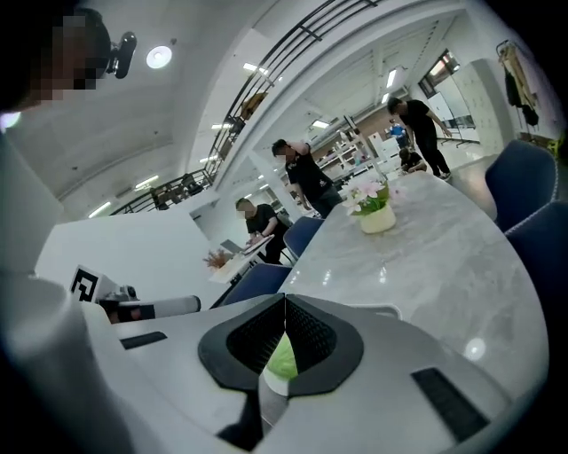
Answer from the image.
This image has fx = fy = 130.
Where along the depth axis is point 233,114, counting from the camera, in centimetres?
The depth is 264.1 centimetres.
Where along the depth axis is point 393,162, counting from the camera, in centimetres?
Estimated at 314.4 centimetres.
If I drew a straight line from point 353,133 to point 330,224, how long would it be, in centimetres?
Roughly 209.1 centimetres in a straight line.
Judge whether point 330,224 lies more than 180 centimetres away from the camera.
no
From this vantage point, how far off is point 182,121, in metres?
Depth: 2.879 metres.
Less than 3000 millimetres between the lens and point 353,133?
yes
